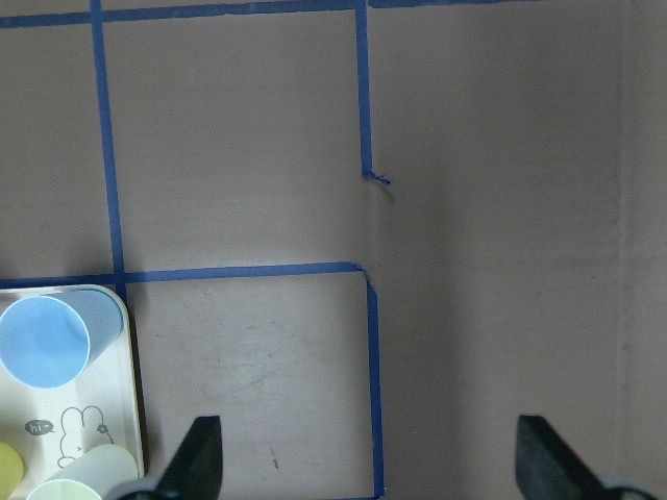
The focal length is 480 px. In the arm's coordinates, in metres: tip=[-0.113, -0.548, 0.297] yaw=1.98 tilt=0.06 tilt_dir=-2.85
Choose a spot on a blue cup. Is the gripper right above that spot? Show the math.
Blue cup: at (47, 338)
Where the gripper would land: (349, 295)
Error right in the image ≈ -0.274 m
Error up in the image ≈ -0.027 m
Image right, in the arm's axes = (cos(yaw), sin(yaw)) = (cos(1.98), sin(1.98)) = (-0.398, 0.917)
Image up, in the arm's axes = (-sin(yaw), cos(yaw)) = (-0.917, -0.398)
Move = error right · image right + error up · image up = -0.274 · (-0.398, 0.917) + (-0.027) · (-0.917, -0.398) = (0.134, -0.241) m
Target = tip + move = (-0.113, -0.548) + (0.134, -0.241) = (0.021, -0.789) m
Distance to move = √(0.134² + (-0.241)²) = 0.276 m
Lined up (within 0.02 m)? 0.276 ≥ 0.02, so no
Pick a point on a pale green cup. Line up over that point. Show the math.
Pale green cup: at (89, 474)
Where the gripper would land: (349, 295)
Error right in the image ≈ -0.226 m
Error up in the image ≈ -0.140 m
Image right, in the arm's axes = (cos(yaw), sin(yaw)) = (cos(1.98), sin(1.98)) = (-0.398, 0.917)
Image up, in the arm's axes = (-sin(yaw), cos(yaw)) = (-0.917, -0.398)
Move = error right · image right + error up · image up = -0.226 · (-0.398, 0.917) + (-0.140) · (-0.917, -0.398) = (0.218, -0.152) m
Target = tip + move = (-0.113, -0.548) + (0.218, -0.152) = (0.105, -0.700) m
Distance to move = √(0.218² + (-0.152)²) = 0.266 m
Lined up already (within 0.02 m)? 0.266 ≥ 0.02, so no
